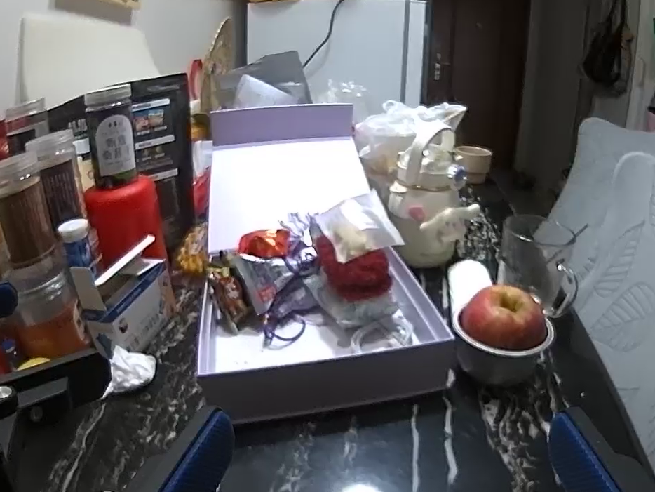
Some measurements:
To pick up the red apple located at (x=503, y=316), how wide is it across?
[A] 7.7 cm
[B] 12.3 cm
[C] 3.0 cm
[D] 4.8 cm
[A] 7.7 cm
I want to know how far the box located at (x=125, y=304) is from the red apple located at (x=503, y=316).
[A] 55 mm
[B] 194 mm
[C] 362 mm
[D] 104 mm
[C] 362 mm
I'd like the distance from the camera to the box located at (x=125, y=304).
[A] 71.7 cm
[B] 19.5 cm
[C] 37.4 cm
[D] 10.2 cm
[C] 37.4 cm
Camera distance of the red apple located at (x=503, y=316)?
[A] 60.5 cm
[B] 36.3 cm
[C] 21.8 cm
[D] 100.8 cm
[B] 36.3 cm
